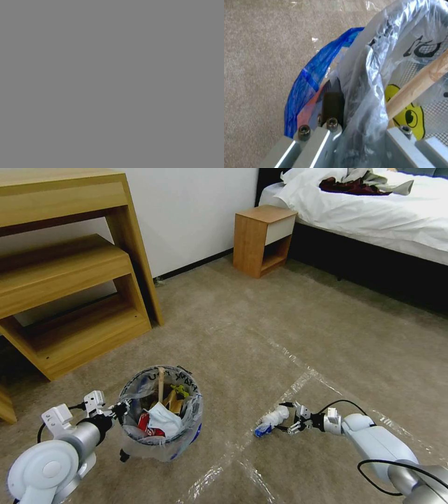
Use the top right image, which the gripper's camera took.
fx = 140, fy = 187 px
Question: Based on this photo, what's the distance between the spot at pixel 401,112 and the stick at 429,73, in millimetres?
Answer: 78 mm

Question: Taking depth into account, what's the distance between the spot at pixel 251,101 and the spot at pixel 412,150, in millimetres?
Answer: 370 mm

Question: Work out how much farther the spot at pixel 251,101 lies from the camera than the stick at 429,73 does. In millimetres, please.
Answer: 155 mm

